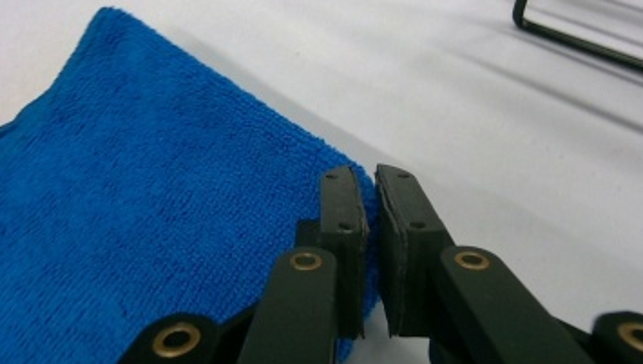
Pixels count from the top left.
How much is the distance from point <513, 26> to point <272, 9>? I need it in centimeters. 11.0
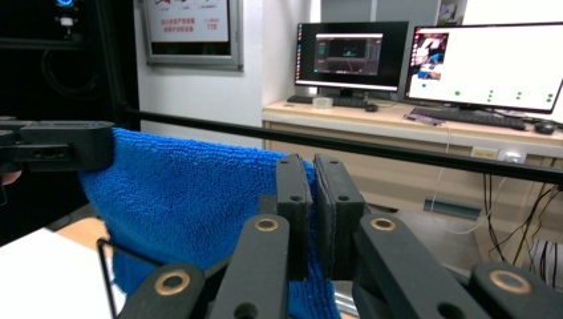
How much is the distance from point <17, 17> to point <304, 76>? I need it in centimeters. 135.6
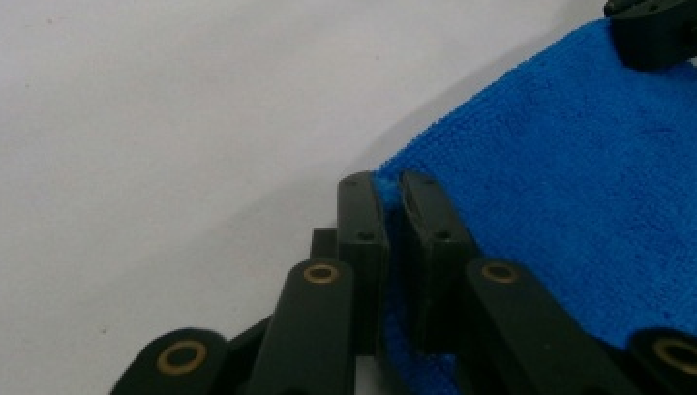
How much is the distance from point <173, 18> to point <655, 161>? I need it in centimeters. 15.1
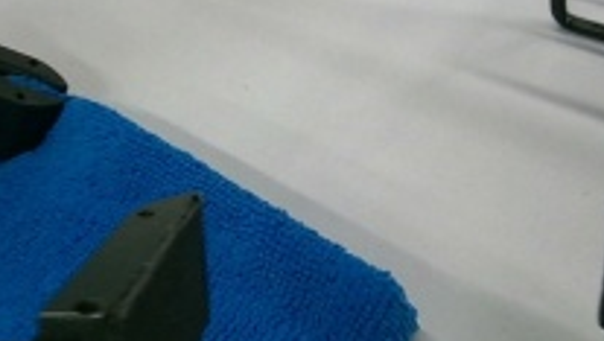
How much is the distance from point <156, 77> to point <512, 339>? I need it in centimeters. 14.0
